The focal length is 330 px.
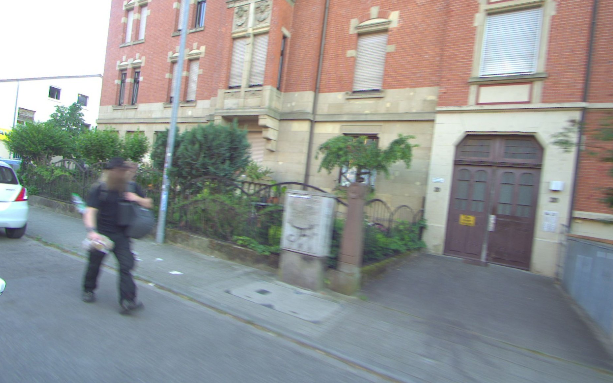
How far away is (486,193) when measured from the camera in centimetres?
968

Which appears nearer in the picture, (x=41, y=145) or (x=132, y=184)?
(x=132, y=184)

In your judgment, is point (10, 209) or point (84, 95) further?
point (84, 95)

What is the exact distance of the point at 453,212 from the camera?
10.1 metres

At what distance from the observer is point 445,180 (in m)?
10.0

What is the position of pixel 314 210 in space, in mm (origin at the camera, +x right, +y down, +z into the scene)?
(124, 289, 5165)

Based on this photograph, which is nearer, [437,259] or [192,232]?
[192,232]

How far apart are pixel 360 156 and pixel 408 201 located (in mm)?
2732

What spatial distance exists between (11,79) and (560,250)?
42.5 metres

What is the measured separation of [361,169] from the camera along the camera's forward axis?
1039 centimetres

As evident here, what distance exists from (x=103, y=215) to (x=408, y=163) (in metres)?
7.67

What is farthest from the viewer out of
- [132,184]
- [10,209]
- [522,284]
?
[522,284]

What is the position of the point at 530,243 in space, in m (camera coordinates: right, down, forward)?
(6.28, 1.39, 9.02)

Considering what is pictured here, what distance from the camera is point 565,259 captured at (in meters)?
7.55

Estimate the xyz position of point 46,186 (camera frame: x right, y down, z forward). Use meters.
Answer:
(-9.11, -0.17, 11.52)

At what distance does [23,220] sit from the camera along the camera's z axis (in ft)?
20.8

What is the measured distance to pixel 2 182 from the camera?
6120 mm

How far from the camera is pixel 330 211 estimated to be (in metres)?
5.15

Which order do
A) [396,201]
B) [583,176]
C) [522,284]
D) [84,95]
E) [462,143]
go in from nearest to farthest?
1. [522,284]
2. [583,176]
3. [462,143]
4. [396,201]
5. [84,95]

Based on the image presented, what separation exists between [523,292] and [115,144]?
10.8 metres

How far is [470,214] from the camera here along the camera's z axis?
32.3ft

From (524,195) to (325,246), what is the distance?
23.8 ft

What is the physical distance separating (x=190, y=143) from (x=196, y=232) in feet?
6.42
